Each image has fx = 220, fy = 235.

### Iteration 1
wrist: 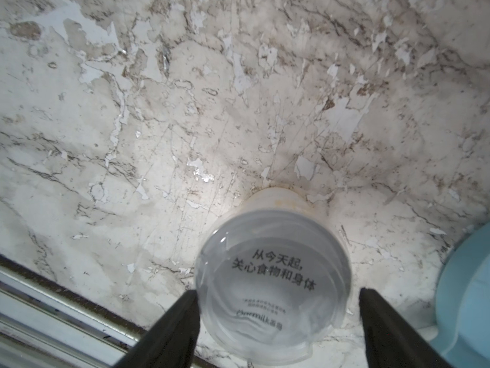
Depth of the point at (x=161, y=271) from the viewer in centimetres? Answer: 18.0
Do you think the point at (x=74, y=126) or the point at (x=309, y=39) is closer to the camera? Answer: point at (x=309, y=39)
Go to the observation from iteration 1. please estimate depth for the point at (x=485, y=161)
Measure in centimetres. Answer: 12.0

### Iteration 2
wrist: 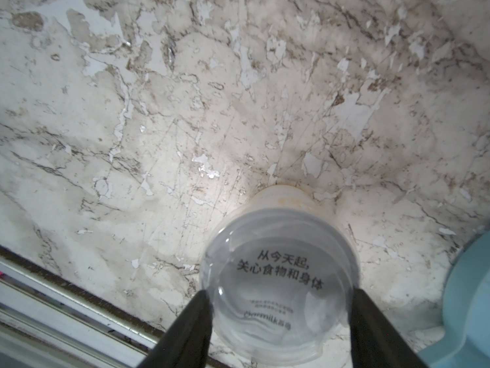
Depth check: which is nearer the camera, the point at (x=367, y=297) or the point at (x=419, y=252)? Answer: point at (x=367, y=297)
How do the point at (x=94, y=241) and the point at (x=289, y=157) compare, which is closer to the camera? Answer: point at (x=289, y=157)
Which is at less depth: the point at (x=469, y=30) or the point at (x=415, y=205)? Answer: point at (x=469, y=30)
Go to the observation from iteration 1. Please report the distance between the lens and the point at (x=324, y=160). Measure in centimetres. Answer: 13.6
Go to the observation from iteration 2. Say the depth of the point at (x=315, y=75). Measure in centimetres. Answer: 12.0
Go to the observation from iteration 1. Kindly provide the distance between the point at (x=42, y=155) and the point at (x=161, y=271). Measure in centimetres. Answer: 10.8
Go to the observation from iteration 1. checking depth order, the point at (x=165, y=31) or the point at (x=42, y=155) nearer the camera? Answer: point at (x=165, y=31)
